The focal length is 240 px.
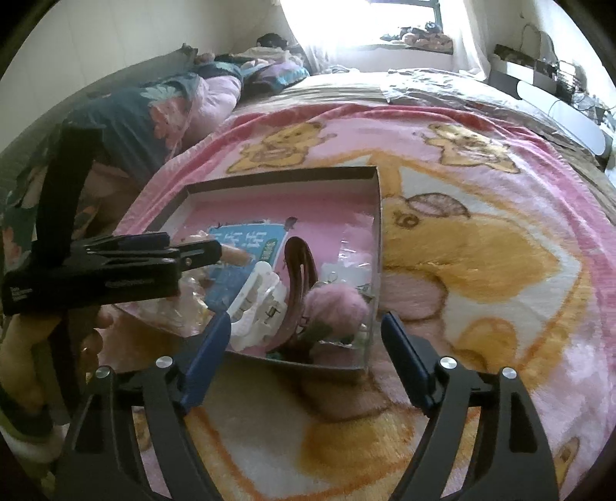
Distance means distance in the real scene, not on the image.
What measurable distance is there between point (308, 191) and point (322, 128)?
0.259 meters

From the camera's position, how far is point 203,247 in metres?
0.160

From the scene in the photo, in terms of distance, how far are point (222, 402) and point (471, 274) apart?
0.790 feet

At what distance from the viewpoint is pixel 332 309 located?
5.39 inches

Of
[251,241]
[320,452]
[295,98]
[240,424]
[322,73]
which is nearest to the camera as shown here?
[320,452]

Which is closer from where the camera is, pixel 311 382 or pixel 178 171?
pixel 311 382

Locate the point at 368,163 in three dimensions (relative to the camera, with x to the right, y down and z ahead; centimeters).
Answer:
(9.6, -13.7, 33.5)

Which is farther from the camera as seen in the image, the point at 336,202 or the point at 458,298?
the point at 336,202

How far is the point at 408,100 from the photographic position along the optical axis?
49.8 cm

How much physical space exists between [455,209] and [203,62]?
6.743 feet

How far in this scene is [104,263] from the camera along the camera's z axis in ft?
0.300

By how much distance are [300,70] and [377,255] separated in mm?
1510

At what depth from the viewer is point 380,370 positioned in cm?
15.0

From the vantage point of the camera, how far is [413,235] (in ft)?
0.747

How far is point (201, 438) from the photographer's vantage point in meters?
0.127

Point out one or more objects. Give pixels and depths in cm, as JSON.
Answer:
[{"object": "pink bear-print blanket", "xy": [481, 251], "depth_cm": 19.2}, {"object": "box", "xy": [270, 181], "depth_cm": 31.0}, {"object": "pink fluffy pompom clip", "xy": [335, 305], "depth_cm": 13.7}]

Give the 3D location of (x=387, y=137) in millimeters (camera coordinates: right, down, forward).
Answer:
(153, -217, 387)

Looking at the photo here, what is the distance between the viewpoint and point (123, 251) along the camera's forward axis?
0.113m
